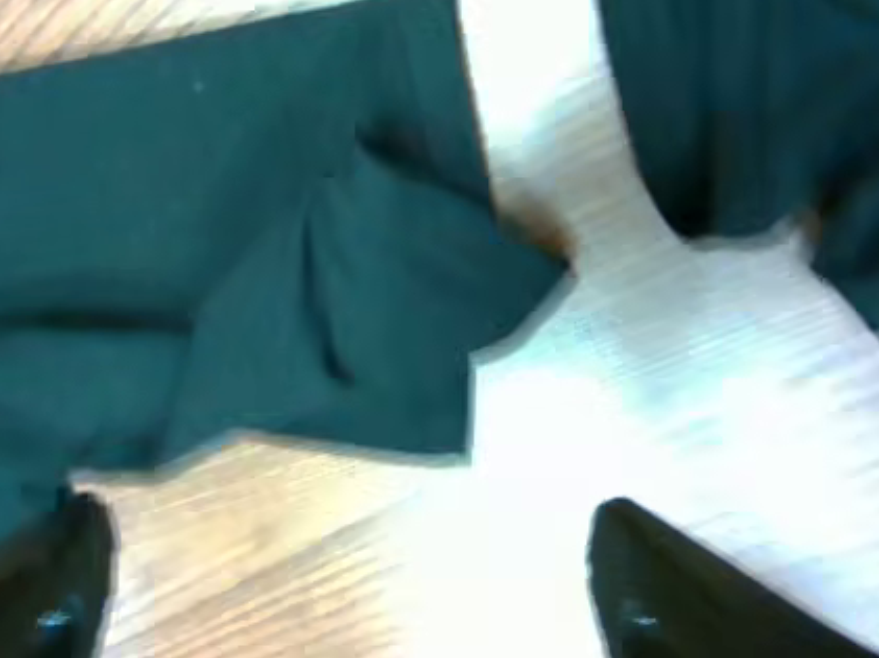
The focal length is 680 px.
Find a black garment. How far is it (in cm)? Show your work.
Pixel: (55, 268)
Edge pixels: (58, 65), (140, 468)
Span in pixels = √((140 - 58)² + (468 - 65)²) = 411 px
True span ≈ 18.3 cm
Distance = focal length · true span / span in pixels = 680 · 18.3 / 411 = 30.3 cm
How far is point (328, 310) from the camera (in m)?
0.272
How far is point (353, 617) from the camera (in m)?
0.321
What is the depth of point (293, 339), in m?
0.280
